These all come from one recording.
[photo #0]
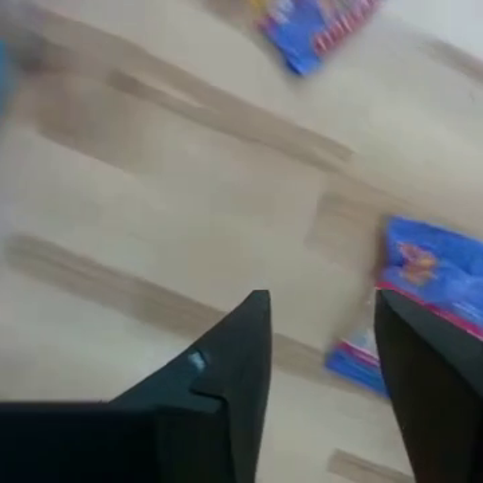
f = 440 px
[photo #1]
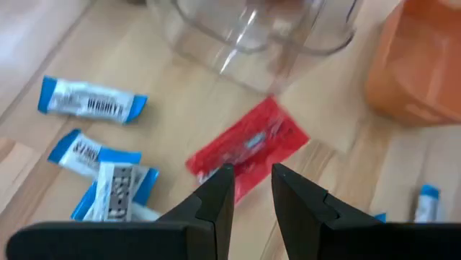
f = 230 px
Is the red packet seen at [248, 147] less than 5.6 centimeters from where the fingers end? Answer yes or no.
no

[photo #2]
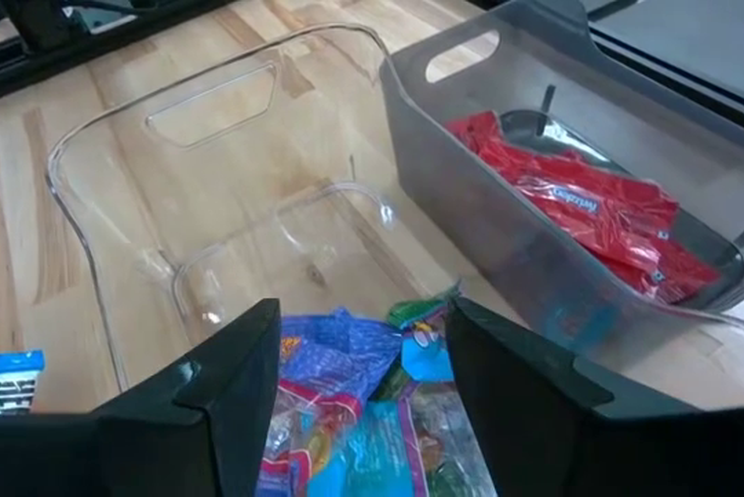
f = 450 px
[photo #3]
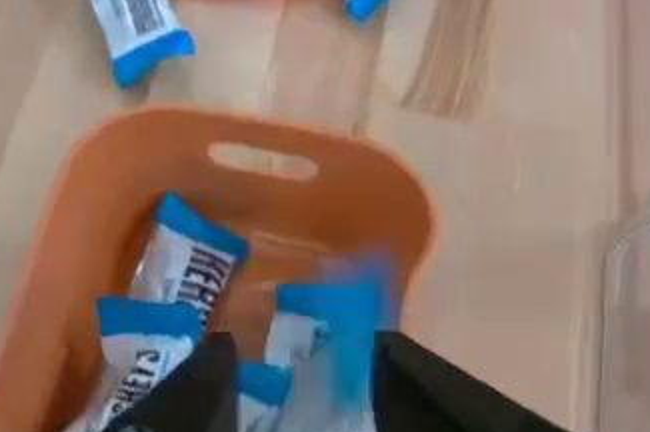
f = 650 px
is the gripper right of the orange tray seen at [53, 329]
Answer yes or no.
yes

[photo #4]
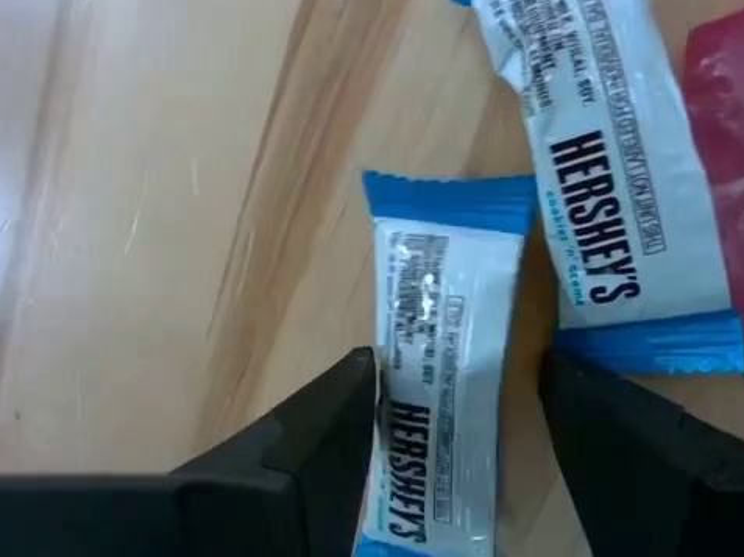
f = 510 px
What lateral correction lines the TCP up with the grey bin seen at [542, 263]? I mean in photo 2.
7.8 centimeters right

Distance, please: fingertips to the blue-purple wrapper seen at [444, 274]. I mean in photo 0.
approx. 13.3 centimeters

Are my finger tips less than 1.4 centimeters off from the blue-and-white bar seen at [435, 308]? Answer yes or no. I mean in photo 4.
no

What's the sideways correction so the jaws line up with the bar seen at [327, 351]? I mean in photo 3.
1.0 centimeters right

